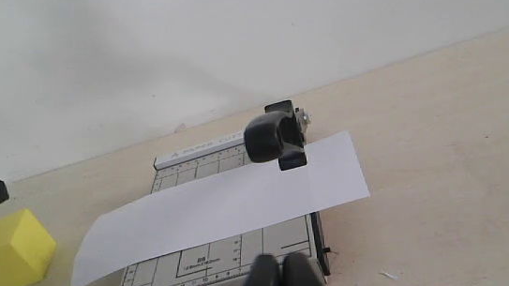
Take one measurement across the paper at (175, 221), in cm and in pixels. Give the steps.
True size ≈ 29.8 cm
Edge pixels: (77, 253), (358, 163)
Size in pixels = √((358 − 77)² + (253 − 163)²) = 295 px
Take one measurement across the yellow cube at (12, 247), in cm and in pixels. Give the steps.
True size ≈ 8.0 cm
Edge pixels: (2, 218), (26, 285)
Size in pixels = √((26 − 2)² + (285 − 218)²) = 71 px
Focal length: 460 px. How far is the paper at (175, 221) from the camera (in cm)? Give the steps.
Depth = focal length × true size / size in pixels = 460 × 29.8 / 295 = 46.5 cm
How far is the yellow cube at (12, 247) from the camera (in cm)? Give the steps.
Depth = focal length × true size / size in pixels = 460 × 8.0 / 71 = 51.8 cm
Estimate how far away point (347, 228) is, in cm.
42.5
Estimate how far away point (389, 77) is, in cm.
62.1
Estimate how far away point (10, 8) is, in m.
0.596
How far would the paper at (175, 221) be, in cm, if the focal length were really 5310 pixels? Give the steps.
Depth = focal length × true size / size in pixels = 5310 × 29.8 / 295 = 536.4 cm
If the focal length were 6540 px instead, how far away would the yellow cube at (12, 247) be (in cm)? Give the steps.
Depth = focal length × true size / size in pixels = 6540 × 8.0 / 71 = 736.9 cm
